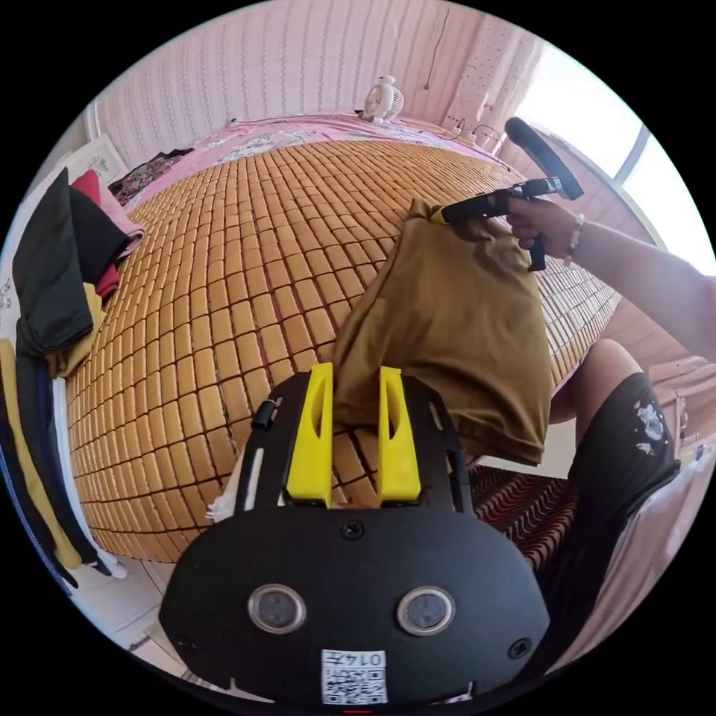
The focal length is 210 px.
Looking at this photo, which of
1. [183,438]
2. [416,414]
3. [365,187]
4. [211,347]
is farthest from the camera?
[365,187]

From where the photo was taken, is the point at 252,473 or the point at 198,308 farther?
the point at 198,308

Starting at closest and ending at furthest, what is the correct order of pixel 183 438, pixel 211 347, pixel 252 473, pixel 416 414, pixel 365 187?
pixel 252 473 → pixel 416 414 → pixel 183 438 → pixel 211 347 → pixel 365 187

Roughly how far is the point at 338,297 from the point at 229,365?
0.116 meters

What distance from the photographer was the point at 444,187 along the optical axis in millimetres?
314

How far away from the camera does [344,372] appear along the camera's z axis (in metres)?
0.167

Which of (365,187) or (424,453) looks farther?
(365,187)

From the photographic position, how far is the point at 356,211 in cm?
24.6

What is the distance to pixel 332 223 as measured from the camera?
230 mm

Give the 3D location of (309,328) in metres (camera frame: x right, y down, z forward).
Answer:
(-0.044, -0.031, 0.178)

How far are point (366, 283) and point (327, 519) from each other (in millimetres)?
197

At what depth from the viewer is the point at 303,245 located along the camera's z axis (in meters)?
0.210

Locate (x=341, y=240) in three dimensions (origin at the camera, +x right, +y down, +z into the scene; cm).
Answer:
(-2.0, -14.3, 21.8)

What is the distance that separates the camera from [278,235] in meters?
0.215

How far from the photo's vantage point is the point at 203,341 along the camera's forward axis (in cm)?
16.3

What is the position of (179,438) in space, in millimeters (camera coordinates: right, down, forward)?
(-152, 62, 132)

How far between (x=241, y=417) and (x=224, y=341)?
72 millimetres

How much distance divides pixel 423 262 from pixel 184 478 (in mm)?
314

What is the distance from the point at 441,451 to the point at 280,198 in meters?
0.371

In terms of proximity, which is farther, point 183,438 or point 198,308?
point 198,308

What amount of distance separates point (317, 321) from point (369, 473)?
0.132 metres

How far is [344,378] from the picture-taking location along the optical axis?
0.166 meters

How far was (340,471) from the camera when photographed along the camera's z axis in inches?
5.58
